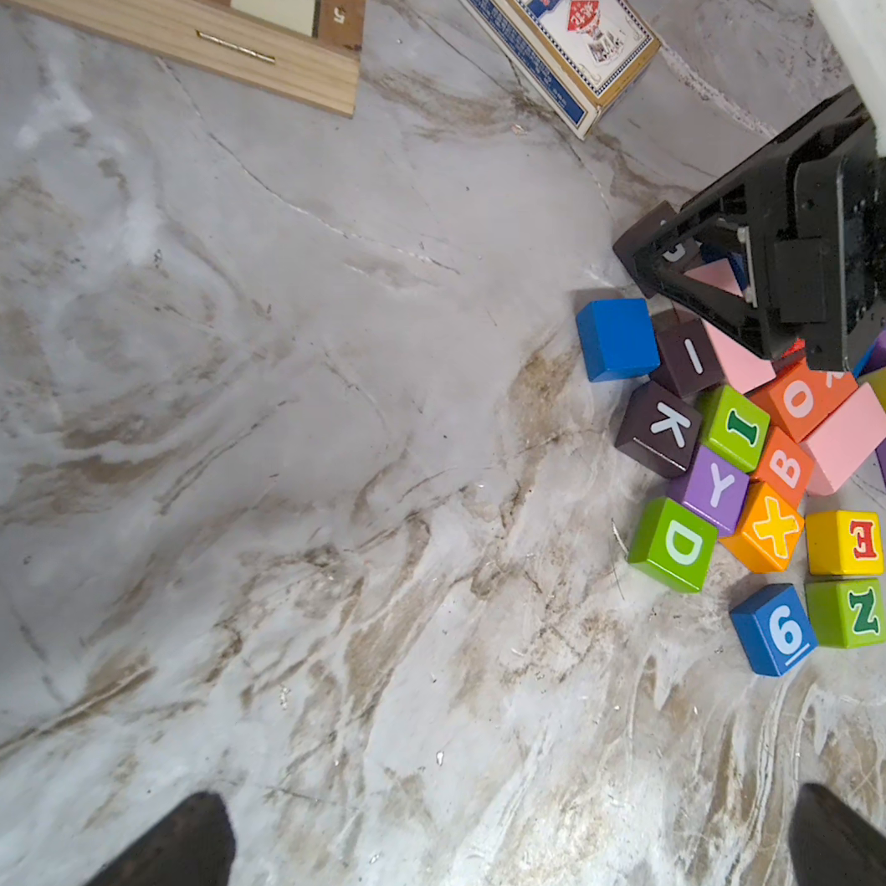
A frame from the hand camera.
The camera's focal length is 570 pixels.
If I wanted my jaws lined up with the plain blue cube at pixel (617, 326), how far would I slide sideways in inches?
I'd say 1.8 inches to the right.
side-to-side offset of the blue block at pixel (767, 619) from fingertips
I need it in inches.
That's 4.5 inches to the right.
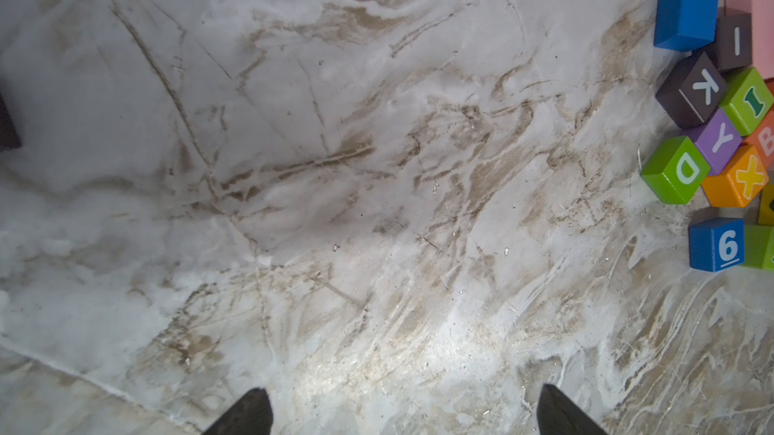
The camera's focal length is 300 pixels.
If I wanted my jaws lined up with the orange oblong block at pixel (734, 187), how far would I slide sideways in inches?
I'd say 8.4 inches to the right.
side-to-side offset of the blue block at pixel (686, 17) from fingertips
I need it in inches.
That's 6.5 inches to the right.
